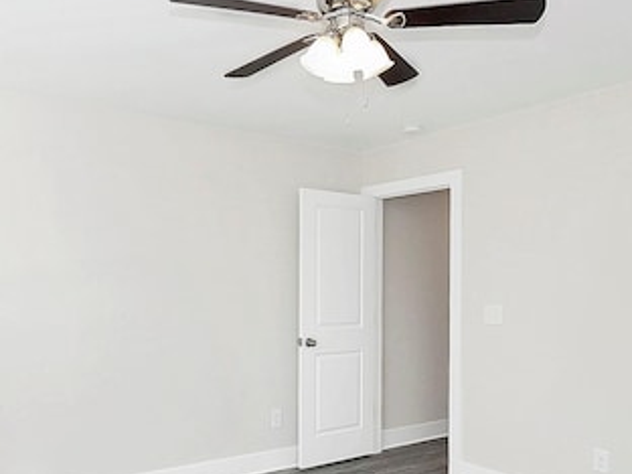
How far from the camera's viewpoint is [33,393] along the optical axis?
3.36m

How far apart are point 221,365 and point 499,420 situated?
6.05ft

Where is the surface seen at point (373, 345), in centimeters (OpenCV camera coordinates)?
(43, 85, 490)

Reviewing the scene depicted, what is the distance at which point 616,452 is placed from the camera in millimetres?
3528

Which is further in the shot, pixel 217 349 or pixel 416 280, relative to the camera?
pixel 416 280

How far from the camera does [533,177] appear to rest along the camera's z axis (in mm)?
4047

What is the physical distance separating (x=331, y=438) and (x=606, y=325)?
6.64ft

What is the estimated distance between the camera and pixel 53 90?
11.3ft

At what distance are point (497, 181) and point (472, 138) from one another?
347 mm

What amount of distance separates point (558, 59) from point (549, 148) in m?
0.81

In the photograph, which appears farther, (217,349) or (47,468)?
(217,349)

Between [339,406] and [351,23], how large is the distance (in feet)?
10.4

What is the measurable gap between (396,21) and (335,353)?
301cm

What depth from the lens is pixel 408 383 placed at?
17.4ft

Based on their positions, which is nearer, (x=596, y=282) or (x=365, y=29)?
(x=365, y=29)

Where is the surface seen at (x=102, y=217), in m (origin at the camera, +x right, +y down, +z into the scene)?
(-1.30, -0.11, 3.73)

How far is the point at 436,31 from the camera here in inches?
113

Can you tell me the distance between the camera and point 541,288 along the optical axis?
3.96 m

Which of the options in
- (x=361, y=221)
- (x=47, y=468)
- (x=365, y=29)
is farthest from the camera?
(x=361, y=221)

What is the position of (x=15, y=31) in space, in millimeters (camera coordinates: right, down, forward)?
(-1306, -884, 2689)

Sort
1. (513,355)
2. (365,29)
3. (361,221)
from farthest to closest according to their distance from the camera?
1. (361,221)
2. (513,355)
3. (365,29)

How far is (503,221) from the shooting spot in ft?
13.8

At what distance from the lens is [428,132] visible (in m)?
4.62
